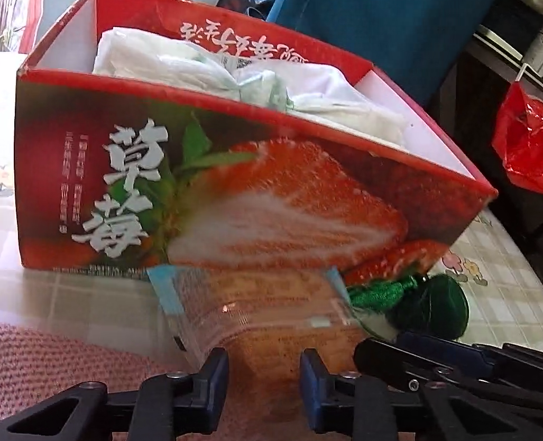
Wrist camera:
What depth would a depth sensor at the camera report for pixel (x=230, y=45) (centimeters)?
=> Roughly 35.7cm.
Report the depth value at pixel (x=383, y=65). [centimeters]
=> Roughly 54.2cm.
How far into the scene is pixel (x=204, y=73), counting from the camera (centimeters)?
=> Roughly 24.3cm.
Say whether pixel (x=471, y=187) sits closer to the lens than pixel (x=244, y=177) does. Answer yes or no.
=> No.
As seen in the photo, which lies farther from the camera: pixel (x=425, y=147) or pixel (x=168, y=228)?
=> Pixel (x=425, y=147).
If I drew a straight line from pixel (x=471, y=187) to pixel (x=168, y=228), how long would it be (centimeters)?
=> Roughly 19.6cm.
